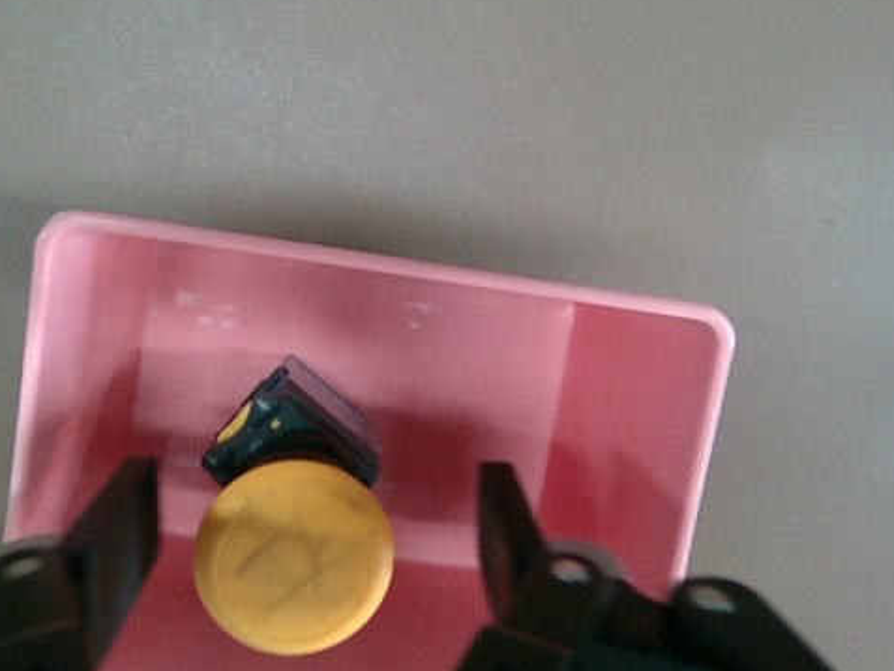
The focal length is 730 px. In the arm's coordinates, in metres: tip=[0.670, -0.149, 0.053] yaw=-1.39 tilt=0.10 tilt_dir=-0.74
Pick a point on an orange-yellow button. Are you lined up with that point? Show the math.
Orange-yellow button: at (293, 550)
Where the gripper would land: (324, 493)
Gap right in the picture: about -0.006 m
Gap up in the picture: about 0.000 m
Picture right, in the arm's axes = (cos(yaw), sin(yaw)) = (cos(-1.39), sin(-1.39)) = (0.180, -0.984)
Picture up, in the arm's axes = (-sin(yaw), cos(yaw)) = (0.984, 0.180)
Move = gap right * picture right + gap up * picture up = -0.006 * (0.180, -0.984) + 0.000 * (0.984, 0.180) = (-0.001, 0.006) m
New position = tip + move = (0.670, -0.149) + (-0.001, 0.006) = (0.669, -0.143) m
Distance to move = sqrt((-0.001)^2 + 0.006^2) = 0.006 m
Lined up (within 0.02 m)? 0.006 < 0.02, so yes
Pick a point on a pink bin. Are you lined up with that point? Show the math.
Pink bin: at (641, 417)
Where the gripper would land: (324, 493)
Gap right in the picture: about 0.080 m
Gap up in the picture: about 0.011 m
Picture right, in the arm's axes = (cos(yaw), sin(yaw)) = (cos(-1.39), sin(-1.39)) = (0.180, -0.984)
Picture up, in the arm's axes = (-sin(yaw), cos(yaw)) = (0.984, 0.180)
Move = gap right * picture right + gap up * picture up = 0.080 * (0.180, -0.984) + 0.011 * (0.984, 0.180) = (0.025, -0.077) m
New position = tip + move = (0.670, -0.149) + (0.025, -0.077) = (0.695, -0.226) m
Distance to move = sqrt(0.025^2 + (-0.077)^2) = 0.081 m
Lined up (within 0.02 m)? 0.081 >= 0.02, so no
